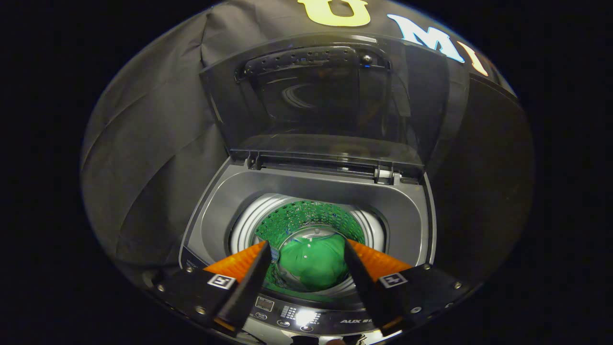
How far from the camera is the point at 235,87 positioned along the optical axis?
0.587ft

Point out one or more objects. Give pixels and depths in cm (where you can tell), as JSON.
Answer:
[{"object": "top-loading washing machine", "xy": [220, 201], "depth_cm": 25.4}, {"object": "perforated drum", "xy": [306, 215]}, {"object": "green garment", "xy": [313, 263]}]

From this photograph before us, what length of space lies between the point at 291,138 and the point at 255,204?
0.161 meters

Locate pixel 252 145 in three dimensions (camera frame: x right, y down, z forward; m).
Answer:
(-0.118, -0.076, 0.295)

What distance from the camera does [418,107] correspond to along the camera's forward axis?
0.478ft

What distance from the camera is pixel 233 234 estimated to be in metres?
0.249

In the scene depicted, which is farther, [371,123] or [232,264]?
[371,123]

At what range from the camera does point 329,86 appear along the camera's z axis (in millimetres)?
163

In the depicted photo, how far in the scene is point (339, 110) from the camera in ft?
0.626

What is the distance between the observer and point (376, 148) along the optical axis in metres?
0.225

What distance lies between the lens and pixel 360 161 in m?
0.243

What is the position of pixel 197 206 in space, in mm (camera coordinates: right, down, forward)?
(-199, 55, 217)

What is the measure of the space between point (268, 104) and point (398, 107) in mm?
183

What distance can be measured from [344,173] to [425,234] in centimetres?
16.7

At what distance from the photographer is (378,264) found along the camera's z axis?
92 mm

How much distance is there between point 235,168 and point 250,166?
0.035m

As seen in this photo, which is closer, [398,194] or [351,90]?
[351,90]

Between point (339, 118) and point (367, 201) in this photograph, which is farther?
point (367, 201)
